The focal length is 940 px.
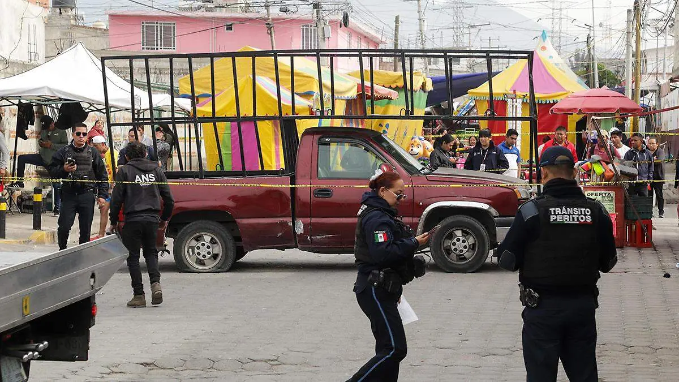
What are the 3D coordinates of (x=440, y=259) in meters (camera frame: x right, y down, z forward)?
(1.33, 0.90, 12.44)

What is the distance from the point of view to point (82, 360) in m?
5.68

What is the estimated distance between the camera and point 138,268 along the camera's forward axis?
33.3ft

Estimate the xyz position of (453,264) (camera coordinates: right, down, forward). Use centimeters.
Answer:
(150, 97, 1241)

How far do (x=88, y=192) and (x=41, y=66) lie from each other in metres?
6.82

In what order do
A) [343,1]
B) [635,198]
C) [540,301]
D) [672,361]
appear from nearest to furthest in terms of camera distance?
[540,301] < [672,361] < [635,198] < [343,1]

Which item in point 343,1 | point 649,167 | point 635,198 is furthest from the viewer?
point 343,1

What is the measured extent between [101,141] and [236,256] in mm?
3629

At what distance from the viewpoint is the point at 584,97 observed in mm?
16984

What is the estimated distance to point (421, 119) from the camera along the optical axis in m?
12.2

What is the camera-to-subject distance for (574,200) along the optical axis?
204 inches

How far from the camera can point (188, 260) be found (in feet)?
41.7

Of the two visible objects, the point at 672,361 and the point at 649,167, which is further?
the point at 649,167

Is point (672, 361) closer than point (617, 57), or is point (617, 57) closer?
point (672, 361)

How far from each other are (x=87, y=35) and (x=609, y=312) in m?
65.2

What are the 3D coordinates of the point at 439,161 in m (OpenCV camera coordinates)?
(1.73, -0.52, 16.28)

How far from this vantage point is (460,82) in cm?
3281

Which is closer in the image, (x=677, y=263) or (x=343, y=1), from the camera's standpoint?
(x=677, y=263)

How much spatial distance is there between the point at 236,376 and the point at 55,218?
13146 millimetres

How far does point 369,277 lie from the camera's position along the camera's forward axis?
6008 millimetres

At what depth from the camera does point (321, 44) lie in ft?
151

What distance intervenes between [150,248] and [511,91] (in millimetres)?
18447

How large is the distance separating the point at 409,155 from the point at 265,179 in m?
2.00
